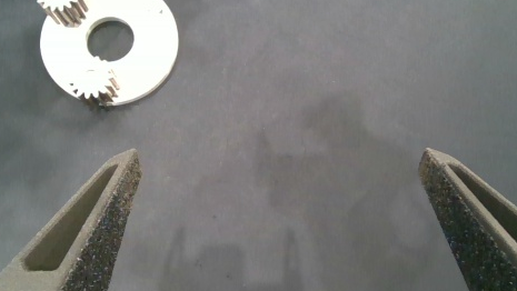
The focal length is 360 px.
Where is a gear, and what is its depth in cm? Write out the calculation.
Location: (97, 87)
Edge pixels: (83, 72), (113, 99)
Span in pixels = sqrt((113 - 83)**2 + (99 - 72)**2) = 40 px
True span ~ 3.9 cm
Depth = focal length * true span / span in pixels = 360 * 3.9 / 40 = 35.1 cm
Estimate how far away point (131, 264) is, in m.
0.34
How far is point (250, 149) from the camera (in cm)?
36.7
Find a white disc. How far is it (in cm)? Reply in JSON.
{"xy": [121, 2], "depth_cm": 37.4}
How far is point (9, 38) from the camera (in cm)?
37.1
